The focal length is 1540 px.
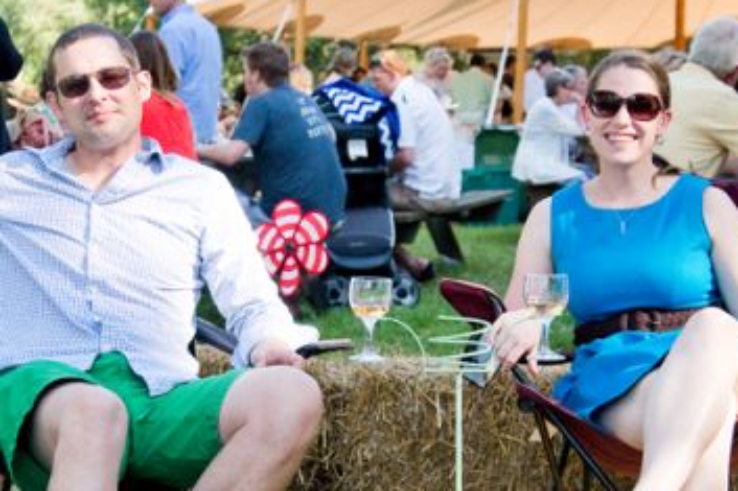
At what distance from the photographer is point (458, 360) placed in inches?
126

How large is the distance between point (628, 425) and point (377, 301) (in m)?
0.63

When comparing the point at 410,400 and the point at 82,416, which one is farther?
the point at 410,400

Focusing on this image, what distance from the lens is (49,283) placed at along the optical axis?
330cm

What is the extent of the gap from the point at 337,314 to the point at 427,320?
57 centimetres

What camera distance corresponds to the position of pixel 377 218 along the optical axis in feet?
26.1

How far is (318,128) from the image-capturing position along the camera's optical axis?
7.42 metres

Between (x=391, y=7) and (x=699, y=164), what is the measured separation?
12.4m

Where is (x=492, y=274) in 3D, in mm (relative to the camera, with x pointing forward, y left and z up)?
(8929, -710, -170)

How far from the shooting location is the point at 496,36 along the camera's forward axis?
19.9 meters

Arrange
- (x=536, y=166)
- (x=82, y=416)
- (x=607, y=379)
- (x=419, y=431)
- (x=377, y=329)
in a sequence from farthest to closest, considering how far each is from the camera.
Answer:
(x=536, y=166), (x=377, y=329), (x=419, y=431), (x=607, y=379), (x=82, y=416)

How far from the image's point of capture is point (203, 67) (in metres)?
7.95

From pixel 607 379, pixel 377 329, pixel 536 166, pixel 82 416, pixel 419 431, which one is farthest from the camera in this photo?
pixel 536 166

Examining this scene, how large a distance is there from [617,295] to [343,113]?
465 centimetres

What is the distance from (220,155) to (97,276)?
13.3 feet

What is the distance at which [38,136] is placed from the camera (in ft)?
21.1

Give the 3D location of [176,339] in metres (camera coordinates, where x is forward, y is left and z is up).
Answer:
(3.33, 0.42, -0.20)

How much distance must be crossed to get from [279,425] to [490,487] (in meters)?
1.65

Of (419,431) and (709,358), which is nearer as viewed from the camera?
(709,358)

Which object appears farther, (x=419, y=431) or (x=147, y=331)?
(x=419, y=431)

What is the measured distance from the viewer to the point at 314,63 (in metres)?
27.8

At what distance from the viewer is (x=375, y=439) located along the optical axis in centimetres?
461

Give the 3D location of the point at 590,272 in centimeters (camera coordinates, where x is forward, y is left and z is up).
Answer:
(364, -52, -6)
